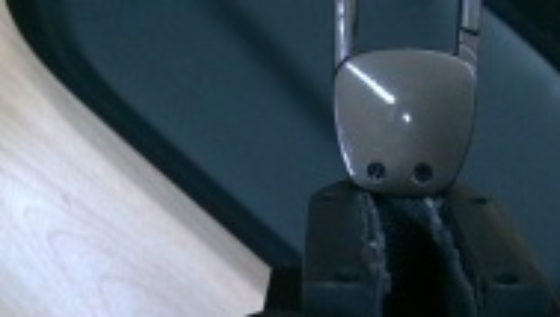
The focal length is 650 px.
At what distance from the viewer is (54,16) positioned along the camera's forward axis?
297 mm

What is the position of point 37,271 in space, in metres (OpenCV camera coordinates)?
(-0.103, 0.049, 0.285)

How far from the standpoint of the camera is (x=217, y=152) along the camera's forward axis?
11.08 inches

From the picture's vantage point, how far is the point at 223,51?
286 millimetres

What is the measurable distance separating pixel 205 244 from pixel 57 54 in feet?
0.340

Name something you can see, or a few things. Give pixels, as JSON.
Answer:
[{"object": "metal keychain clip", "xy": [407, 81]}]

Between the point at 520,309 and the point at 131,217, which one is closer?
the point at 520,309

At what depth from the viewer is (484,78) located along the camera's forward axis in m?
0.273

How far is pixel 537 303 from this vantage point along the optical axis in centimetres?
7.2

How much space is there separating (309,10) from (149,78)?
0.075m

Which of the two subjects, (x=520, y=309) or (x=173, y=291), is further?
(x=173, y=291)

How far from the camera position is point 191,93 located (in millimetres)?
286

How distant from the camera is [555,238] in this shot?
0.854 feet

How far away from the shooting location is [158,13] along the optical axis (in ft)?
0.958

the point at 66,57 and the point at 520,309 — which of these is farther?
the point at 66,57

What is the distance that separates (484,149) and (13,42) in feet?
0.692

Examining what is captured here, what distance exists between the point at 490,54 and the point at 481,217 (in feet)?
0.657

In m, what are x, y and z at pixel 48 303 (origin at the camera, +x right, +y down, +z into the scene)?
(-0.098, 0.063, 0.282)
